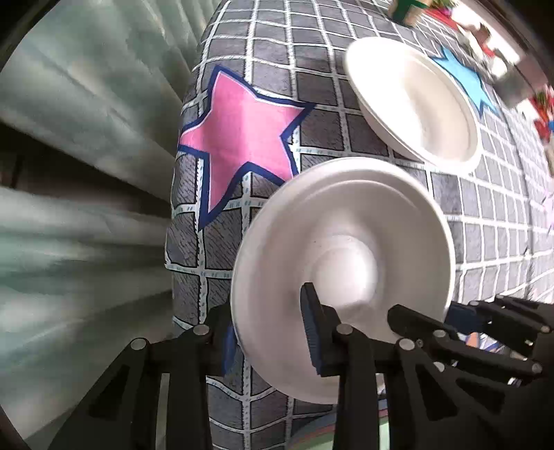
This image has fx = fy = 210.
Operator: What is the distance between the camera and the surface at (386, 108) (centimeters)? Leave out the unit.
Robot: 14.4
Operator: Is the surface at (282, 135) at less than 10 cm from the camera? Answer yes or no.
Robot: No.
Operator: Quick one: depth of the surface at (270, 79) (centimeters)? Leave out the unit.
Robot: 15.1
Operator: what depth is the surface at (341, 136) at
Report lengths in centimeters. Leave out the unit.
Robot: 15.4
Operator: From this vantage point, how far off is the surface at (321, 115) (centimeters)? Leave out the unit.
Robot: 15.5
